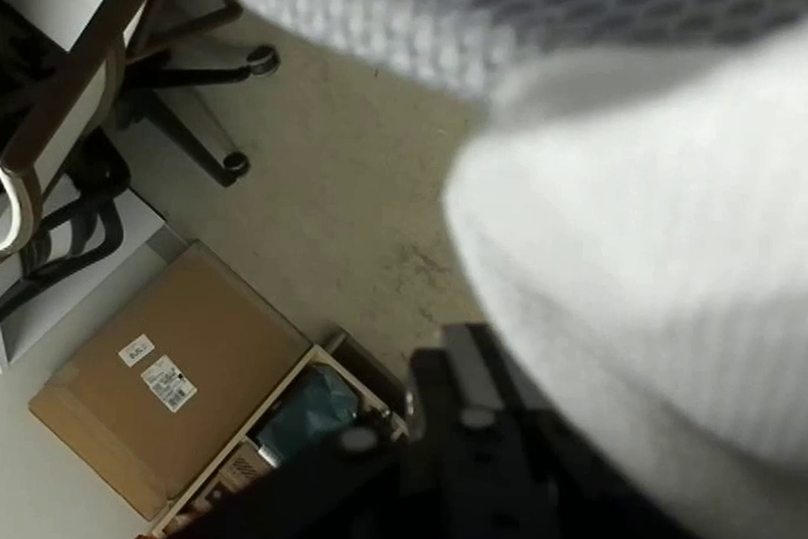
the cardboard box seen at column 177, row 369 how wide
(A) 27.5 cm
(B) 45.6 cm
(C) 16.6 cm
B

